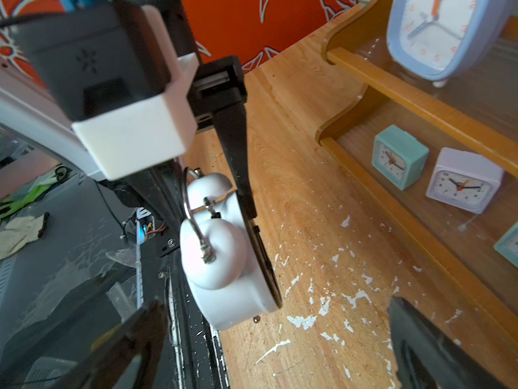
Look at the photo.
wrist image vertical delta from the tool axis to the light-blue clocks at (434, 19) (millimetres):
up 107
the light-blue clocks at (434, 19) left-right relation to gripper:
right
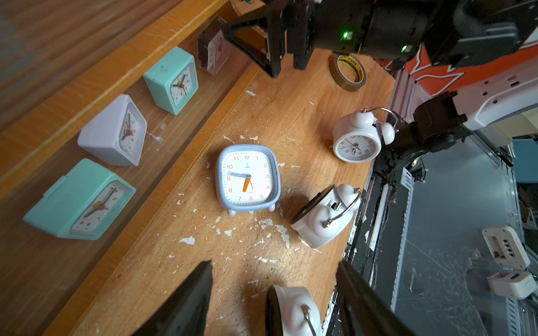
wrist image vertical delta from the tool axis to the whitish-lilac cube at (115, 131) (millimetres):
up 30
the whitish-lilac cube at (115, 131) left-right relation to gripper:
left
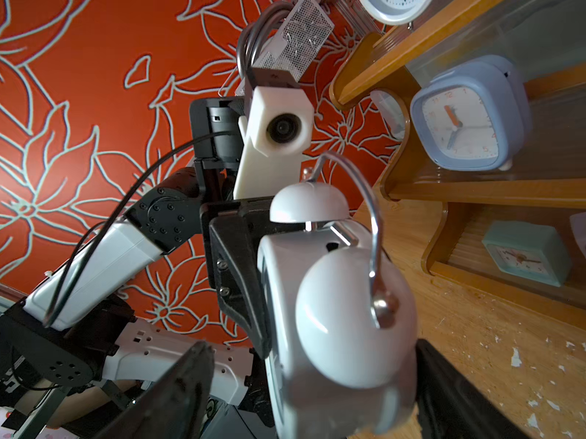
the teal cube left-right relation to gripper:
right
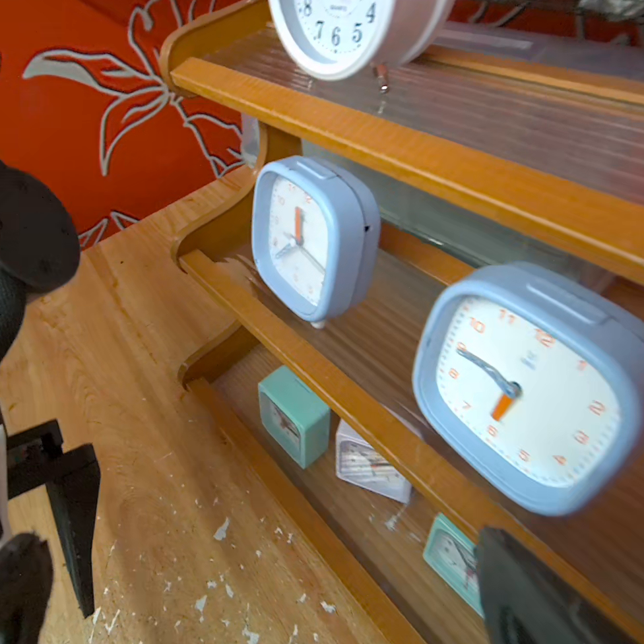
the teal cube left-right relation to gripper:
right
